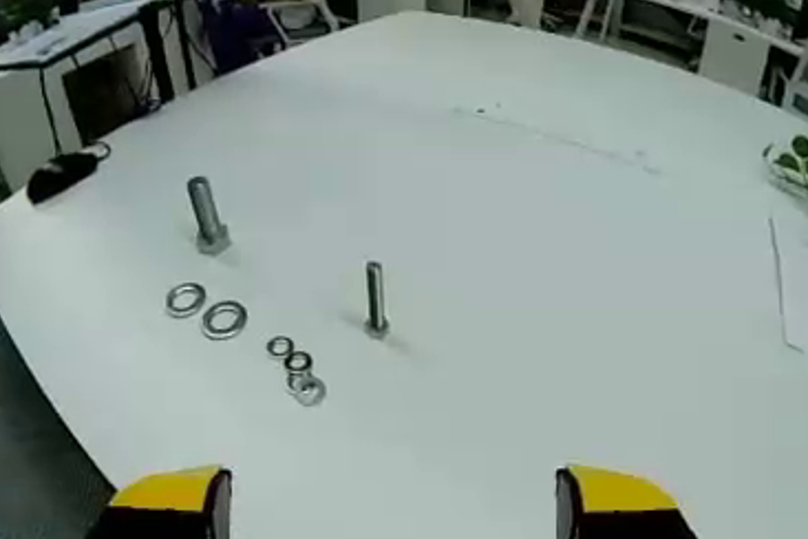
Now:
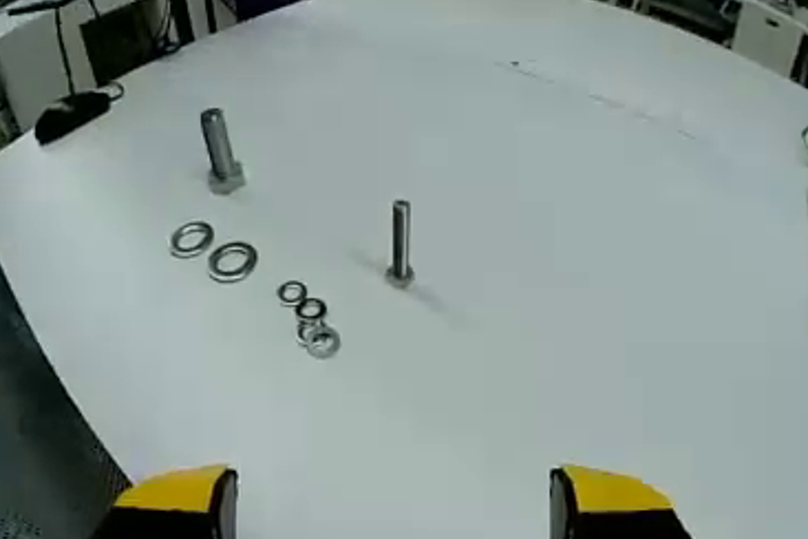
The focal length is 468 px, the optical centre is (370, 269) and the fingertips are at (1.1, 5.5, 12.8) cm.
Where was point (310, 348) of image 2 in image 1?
[299, 396]
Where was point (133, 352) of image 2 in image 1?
[136, 404]
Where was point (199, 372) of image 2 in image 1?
[199, 421]
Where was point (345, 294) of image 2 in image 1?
[329, 348]
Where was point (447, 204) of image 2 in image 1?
[421, 254]
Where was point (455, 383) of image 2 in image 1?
[431, 422]
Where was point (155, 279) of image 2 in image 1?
[152, 337]
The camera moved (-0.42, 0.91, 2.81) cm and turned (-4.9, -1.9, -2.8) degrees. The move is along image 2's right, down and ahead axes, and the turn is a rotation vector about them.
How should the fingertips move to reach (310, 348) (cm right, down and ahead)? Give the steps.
Match in image 1: (299, 396)
Lens distortion: small
With the camera's turn undone = (299, 396) rotated by (4.9, 1.9, 2.8) degrees = (311, 350)
Shift in y = 350 - 348 = 2 px, too small to triangulate
Depth ~ 25.9 cm
Right of the camera = (x - centre x) * depth / focal length = (310 - 370) * 25.9 / 468 = -3.3 cm
Down from the camera = (y - centre y) * depth / focal length = (348 - 269) * 25.9 / 468 = 4.4 cm
Offset = (right, down, depth) - fingertips = (-3.3, 4.4, 25.9) - (1.1, 5.5, 12.8) = (-4.4, -1.1, 13.1) cm
Would closing now pinch that exact spot? no
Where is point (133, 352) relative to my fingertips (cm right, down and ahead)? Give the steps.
Match in image 1: (136, 404)
Lens distortion: too large to triangulate
Depth ~ 26.1 cm
Right of the camera ~ -14.7 cm
Down from the camera ~ 5.2 cm
Offset = (right, down, depth) - fingertips = (-14.7, 5.2, 26.1) - (1.1, 5.5, 12.8) = (-15.8, -0.3, 13.3) cm
Would closing now pinch that exact spot? no
